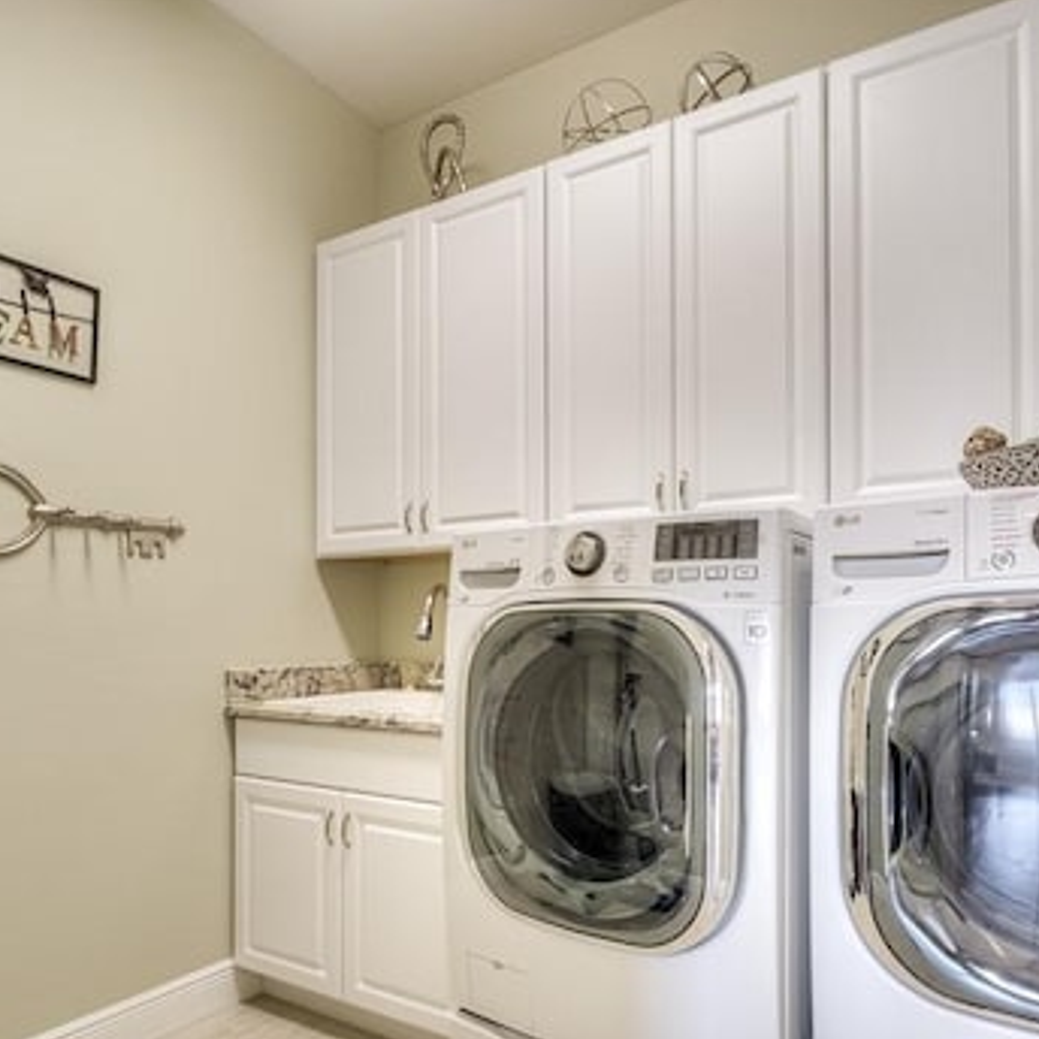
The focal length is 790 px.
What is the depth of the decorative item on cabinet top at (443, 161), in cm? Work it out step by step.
Opposite edges: (442, 112), (442, 199)
Actual span: about 28.6 cm
Apparent span = 199 - 112 = 87 px
Distance = focal length * actual span / apparent span = 790 * 28.6 / 87 = 259.7 cm
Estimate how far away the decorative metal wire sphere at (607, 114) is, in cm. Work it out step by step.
Opposite edges: (560, 137), (652, 107)
Actual span: about 28.7 cm
Apparent span = sqrt((652 - 560)^2 + (137 - 107)^2) = 97 px
Distance = focal length * actual span / apparent span = 790 * 28.7 / 97 = 233.7 cm
